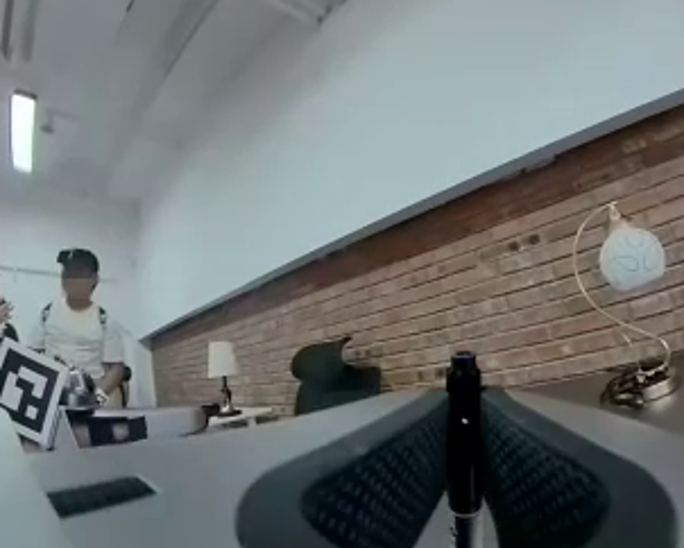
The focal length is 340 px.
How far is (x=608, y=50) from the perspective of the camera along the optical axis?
625mm

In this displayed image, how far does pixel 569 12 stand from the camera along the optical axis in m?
0.70

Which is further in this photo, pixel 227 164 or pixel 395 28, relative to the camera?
pixel 227 164

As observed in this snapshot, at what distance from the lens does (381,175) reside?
1.27 m

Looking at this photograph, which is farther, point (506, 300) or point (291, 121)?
point (291, 121)

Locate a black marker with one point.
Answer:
(465, 519)

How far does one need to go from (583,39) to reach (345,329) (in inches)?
57.04

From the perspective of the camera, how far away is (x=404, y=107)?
3.965ft

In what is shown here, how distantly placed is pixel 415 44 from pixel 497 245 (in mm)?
897

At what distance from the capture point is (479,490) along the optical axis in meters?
0.10

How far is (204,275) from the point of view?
2.50 m

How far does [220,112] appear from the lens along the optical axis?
8.736 ft

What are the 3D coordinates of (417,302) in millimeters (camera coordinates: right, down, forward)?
(276, 110, 1271)

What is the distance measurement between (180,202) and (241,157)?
48.01 inches

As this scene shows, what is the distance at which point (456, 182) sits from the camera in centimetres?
101.5

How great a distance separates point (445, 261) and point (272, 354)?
122.6 centimetres

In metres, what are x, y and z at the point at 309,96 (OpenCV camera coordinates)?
(-0.217, -0.913, 1.717)
